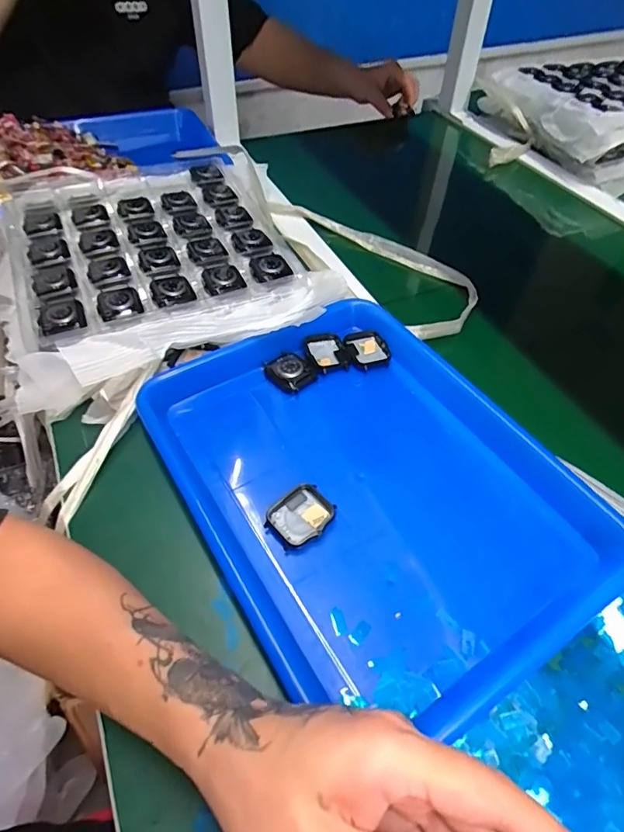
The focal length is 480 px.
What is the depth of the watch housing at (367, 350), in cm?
47.2
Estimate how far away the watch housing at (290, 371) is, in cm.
45.3
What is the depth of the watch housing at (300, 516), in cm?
35.5
